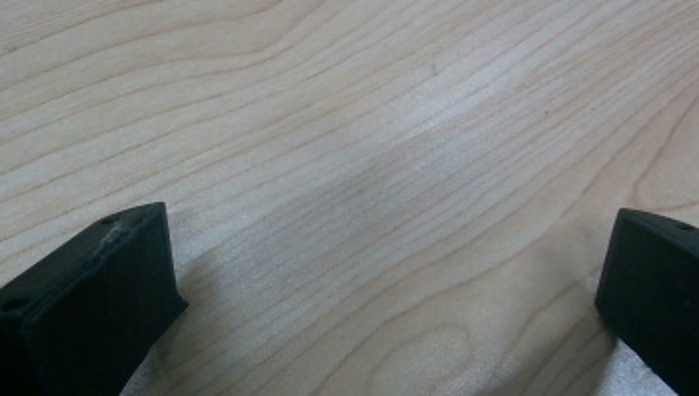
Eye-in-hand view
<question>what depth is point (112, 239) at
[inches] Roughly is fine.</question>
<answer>3 inches</answer>
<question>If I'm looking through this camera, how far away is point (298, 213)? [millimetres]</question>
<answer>104 millimetres</answer>
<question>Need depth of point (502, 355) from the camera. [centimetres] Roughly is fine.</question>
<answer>9 centimetres</answer>
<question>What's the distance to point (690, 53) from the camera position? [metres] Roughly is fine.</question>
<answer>0.13 metres</answer>
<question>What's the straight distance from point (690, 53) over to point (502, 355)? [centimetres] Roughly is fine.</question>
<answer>11 centimetres</answer>
